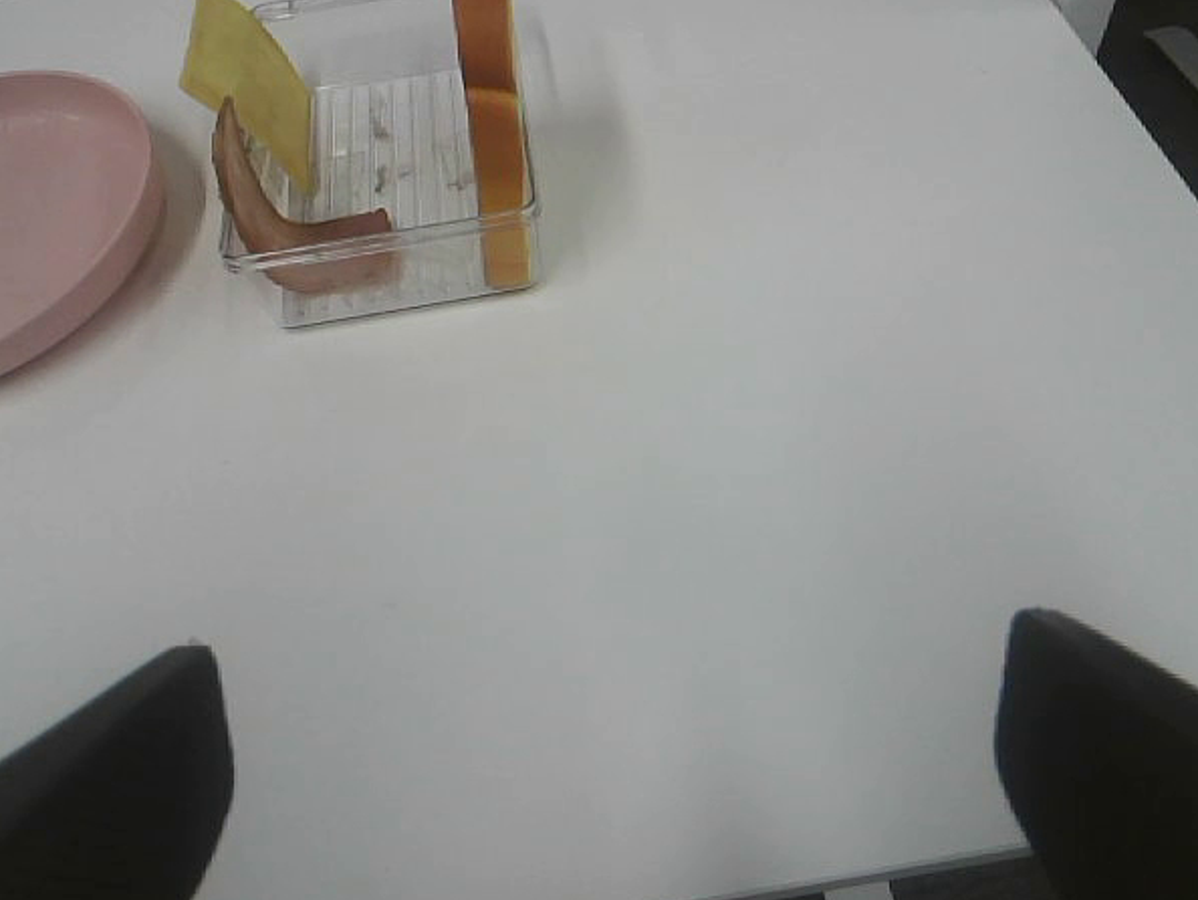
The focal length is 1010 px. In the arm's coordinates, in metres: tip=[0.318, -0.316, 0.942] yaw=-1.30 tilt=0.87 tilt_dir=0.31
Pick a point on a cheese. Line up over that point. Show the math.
Cheese: at (245, 79)
Spot straight below the gripper: (609, 881)
Gap right in the image: about -0.163 m
Gap up in the image: about 0.341 m
Image right, in the arm's axes = (cos(yaw), sin(yaw)) = (cos(-1.30), sin(-1.30)) = (0.267, -0.964)
Image up, in the arm's axes = (-sin(yaw), cos(yaw)) = (0.964, 0.267)
Move = gap right * image right + gap up * image up = -0.163 * (0.267, -0.964) + 0.341 * (0.964, 0.267) = (0.285, 0.248) m
Goal = tip + move = (0.318, -0.316) + (0.285, 0.248) = (0.603, -0.068) m
Distance to move = sqrt(0.285^2 + 0.248^2) = 0.378 m
Lined up already (within 0.02 m)? 0.378 >= 0.02, so no
